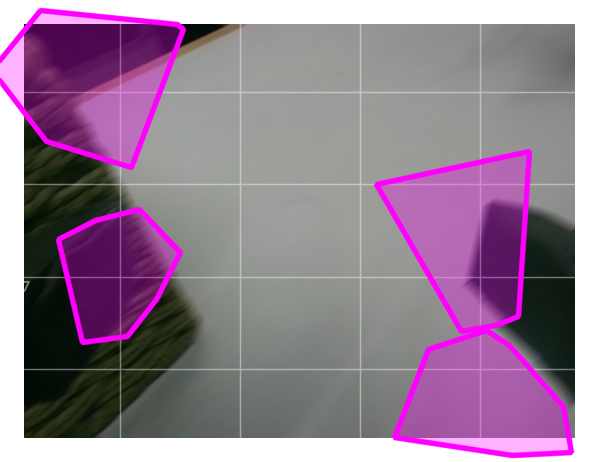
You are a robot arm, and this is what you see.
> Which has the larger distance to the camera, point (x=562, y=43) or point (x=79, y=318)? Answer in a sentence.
Point (x=562, y=43), it's more distant.
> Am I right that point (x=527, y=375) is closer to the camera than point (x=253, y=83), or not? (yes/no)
yes
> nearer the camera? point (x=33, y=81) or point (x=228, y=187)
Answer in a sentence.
Point (x=33, y=81) is nearer the lens.
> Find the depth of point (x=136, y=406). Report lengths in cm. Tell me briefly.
About 14.2 centimeters.
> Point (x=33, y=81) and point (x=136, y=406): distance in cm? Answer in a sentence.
I'd say 11.9 centimeters.
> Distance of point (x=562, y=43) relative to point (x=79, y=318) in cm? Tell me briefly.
Looks like 42.0 centimeters.
